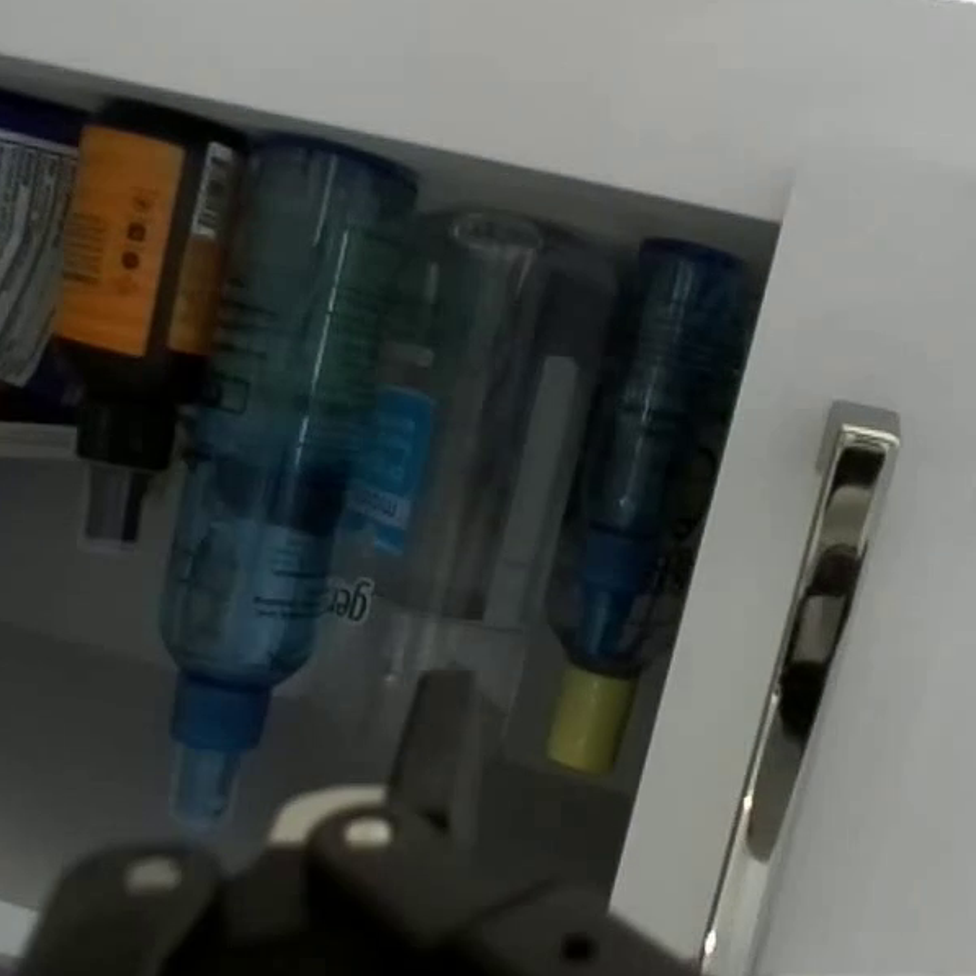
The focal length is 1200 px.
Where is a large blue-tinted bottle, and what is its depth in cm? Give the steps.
Pixel: (324, 192)
Edge pixels: (189, 470), (343, 502)
Size in pixels = sqrt((343 - 189)^2 + (502 - 470)^2) = 157 px
True size: about 4.3 cm
Distance = focal length * true size / size in pixels = 1200 * 4.3 / 157 = 32.9 cm
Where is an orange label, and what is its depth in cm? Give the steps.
Pixel: (128, 180)
Edge pixels: (94, 345), (135, 135)
Size in pixels = sqrt((135 - 94)^2 + (345 - 135)^2) = 214 px
True size: about 5.7 cm
Distance = focal length * true size / size in pixels = 1200 * 5.7 / 214 = 32.0 cm
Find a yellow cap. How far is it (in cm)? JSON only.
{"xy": [594, 703], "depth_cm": 40.5}
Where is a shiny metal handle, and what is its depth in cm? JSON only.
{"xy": [862, 437], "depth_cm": 24.2}
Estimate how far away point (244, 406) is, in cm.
33.3
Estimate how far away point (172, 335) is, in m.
0.331
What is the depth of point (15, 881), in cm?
37.4
